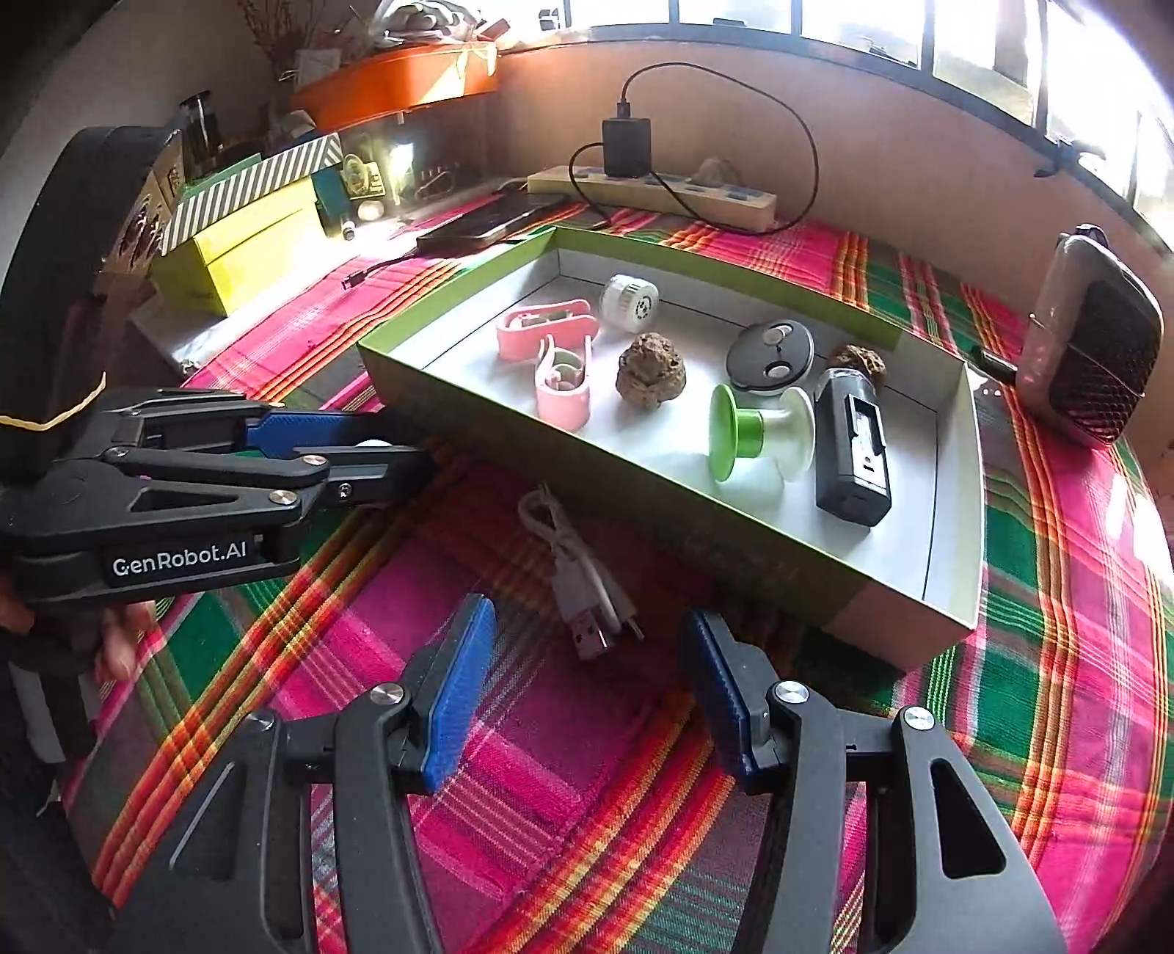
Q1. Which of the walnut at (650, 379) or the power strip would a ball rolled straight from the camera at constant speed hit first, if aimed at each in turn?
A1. The walnut.

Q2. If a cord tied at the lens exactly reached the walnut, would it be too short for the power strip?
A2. Yes.

